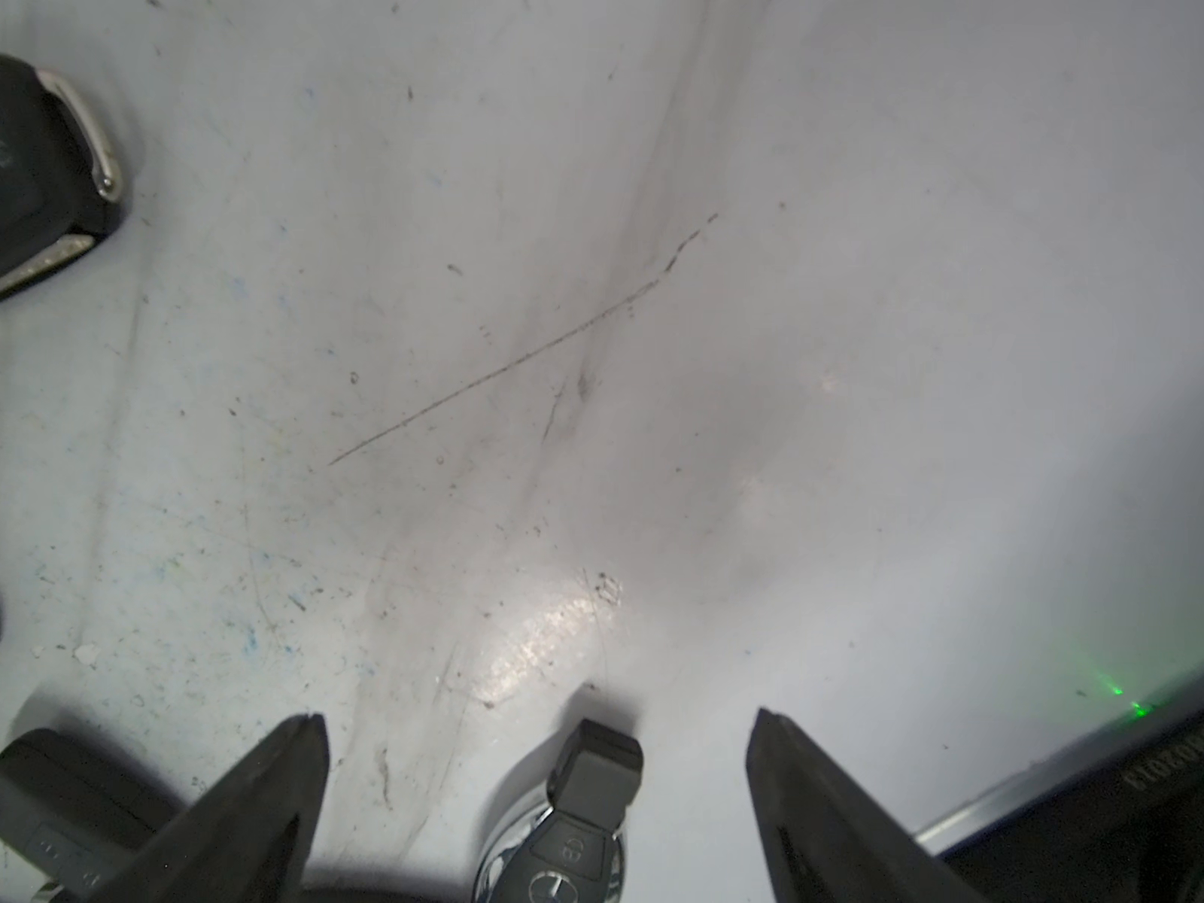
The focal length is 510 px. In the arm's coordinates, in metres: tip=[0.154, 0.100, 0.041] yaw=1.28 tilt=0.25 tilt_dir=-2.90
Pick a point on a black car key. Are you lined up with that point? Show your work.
Black car key: pixel (64, 807)
Going straight down, the gripper lands at: (565, 636)
Error right in the image ≈ -0.130 m
Error up in the image ≈ -0.046 m
Image right, in the arm's axes = (cos(yaw), sin(yaw)) = (cos(1.28), sin(1.28)) = (0.287, 0.958)
Image up, in the arm's axes = (-sin(yaw), cos(yaw)) = (-0.958, 0.287)
Move = error right × image right + error up × image up = -0.130 × (0.287, 0.958) + (-0.046) × (-0.958, 0.287) = (0.007, -0.138) m
Goal = tip + move = (0.154, 0.100) + (0.007, -0.138) = (0.161, -0.038) m
Length of the move = √(0.007² + (-0.138)²) = 0.138 m
Lined up (within 0.02 m)? 0.138 ≥ 0.02, so no
